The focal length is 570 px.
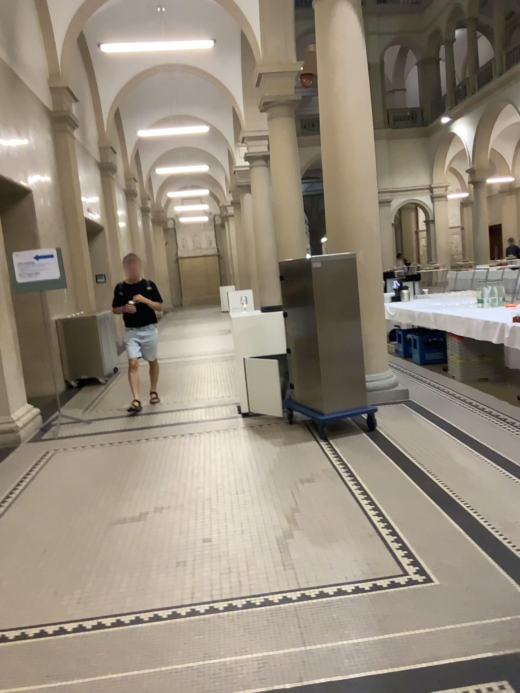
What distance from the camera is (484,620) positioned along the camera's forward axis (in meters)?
2.20

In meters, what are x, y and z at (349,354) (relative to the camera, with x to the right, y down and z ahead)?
(0.73, 0.08, 4.75)

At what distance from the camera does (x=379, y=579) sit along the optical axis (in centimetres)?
255

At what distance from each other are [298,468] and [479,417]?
1742mm

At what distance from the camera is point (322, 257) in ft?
15.3

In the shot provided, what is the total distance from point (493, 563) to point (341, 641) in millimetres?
882

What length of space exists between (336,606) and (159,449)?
107 inches

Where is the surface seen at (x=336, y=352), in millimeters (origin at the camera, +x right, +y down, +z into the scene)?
(620, 62, 4742)

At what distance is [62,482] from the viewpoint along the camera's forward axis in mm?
4180

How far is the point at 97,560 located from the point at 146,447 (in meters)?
1.98

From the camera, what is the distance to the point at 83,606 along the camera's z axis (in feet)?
8.35

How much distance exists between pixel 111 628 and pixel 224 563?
0.63 m

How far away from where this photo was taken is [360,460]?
4.11 m

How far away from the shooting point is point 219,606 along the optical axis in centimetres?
244

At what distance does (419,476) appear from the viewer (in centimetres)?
369

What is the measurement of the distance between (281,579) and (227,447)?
217cm

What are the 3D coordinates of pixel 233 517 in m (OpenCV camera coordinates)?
(-0.16, 1.01, 3.35)

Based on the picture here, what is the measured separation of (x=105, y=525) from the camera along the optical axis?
133 inches
